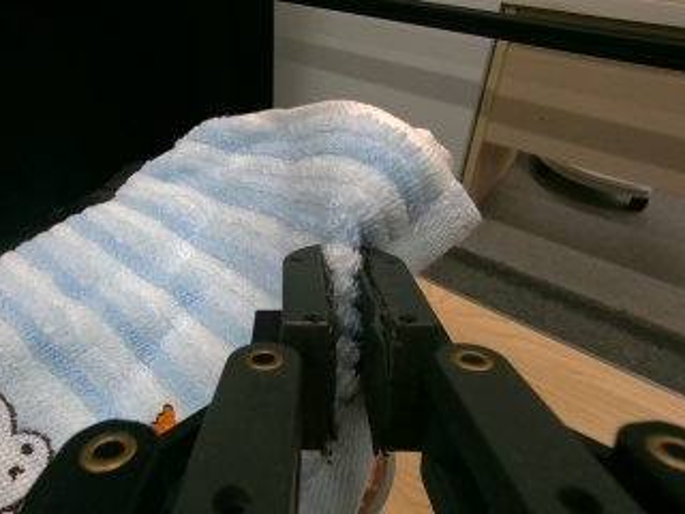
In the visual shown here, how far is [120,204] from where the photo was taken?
6.39 inches

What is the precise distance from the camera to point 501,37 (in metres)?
0.929

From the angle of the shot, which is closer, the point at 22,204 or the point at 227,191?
the point at 227,191

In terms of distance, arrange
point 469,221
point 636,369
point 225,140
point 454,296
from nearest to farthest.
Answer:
point 469,221
point 225,140
point 454,296
point 636,369

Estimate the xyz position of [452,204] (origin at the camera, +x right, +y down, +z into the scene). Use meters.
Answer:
(0.032, -0.015, 0.140)

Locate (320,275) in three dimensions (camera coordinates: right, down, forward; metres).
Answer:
(-0.005, 0.004, 0.095)

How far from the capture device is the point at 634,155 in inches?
46.49

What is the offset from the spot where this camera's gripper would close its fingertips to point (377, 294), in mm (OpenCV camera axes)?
(9, 1, -21)

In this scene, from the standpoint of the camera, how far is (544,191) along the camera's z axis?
5.764 feet

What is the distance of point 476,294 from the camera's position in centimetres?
133.2

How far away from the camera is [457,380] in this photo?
0.066 meters

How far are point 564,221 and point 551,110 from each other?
0.516 meters

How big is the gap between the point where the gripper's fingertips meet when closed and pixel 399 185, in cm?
3.4

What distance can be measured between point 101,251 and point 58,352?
0.136 feet

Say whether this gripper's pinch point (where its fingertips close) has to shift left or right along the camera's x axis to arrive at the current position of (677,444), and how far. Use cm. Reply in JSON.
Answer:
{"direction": "right", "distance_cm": 4.1}

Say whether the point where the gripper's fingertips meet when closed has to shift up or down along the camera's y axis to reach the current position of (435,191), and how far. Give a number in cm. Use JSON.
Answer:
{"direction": "up", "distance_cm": 2.5}

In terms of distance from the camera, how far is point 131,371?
0.357 ft

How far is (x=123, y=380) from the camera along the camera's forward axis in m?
0.107

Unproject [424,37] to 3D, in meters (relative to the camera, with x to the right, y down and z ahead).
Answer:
(0.214, -0.578, 1.245)

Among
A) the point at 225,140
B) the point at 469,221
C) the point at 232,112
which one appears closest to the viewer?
the point at 469,221

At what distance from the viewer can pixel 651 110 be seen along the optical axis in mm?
1113

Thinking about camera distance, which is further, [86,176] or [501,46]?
[86,176]

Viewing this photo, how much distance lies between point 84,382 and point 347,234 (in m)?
0.073

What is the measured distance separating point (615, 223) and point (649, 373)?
2.060ft

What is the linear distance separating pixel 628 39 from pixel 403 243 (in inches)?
36.48

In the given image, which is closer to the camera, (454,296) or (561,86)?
(454,296)

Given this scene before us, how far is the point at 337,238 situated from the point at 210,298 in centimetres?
4.0
